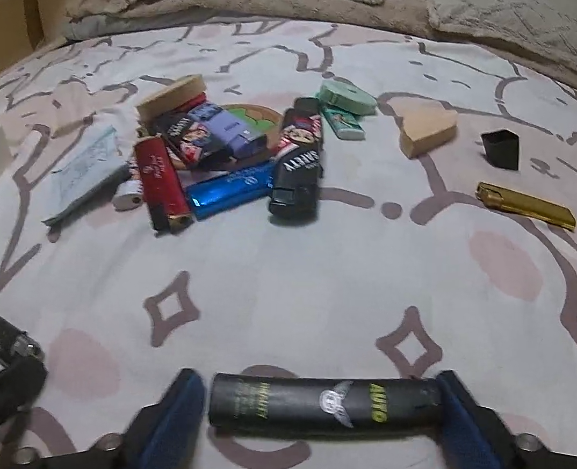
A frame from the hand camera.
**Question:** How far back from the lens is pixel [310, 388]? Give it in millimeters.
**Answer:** Pixel [310, 388] sits about 96 mm away.

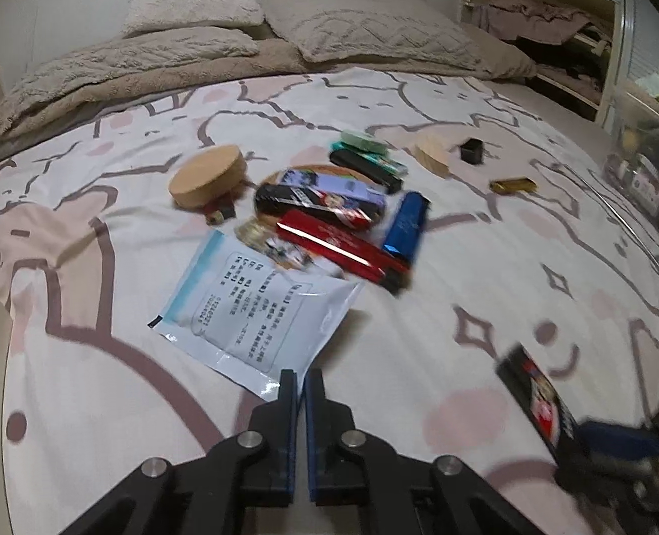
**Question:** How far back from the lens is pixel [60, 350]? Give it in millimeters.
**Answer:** Pixel [60, 350] sits about 122 mm away.

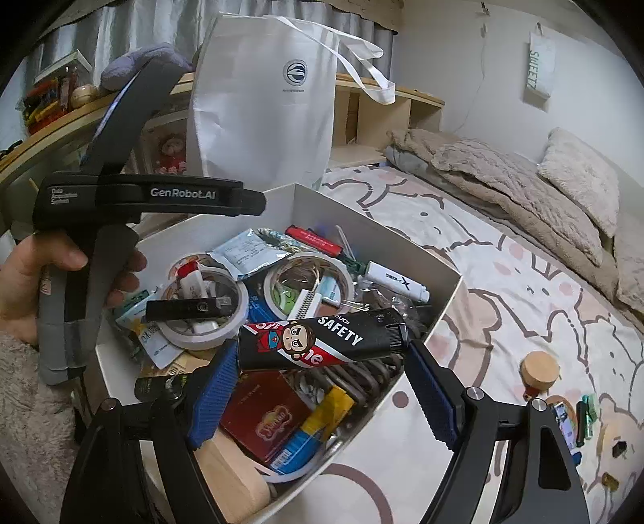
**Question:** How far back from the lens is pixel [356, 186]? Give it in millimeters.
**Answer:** Pixel [356, 186] sits about 625 mm away.

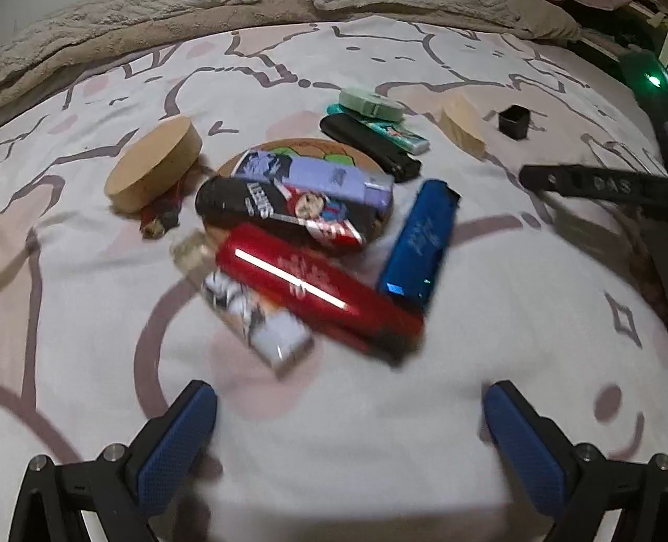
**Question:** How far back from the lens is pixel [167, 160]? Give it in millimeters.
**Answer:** Pixel [167, 160] sits about 143 mm away.

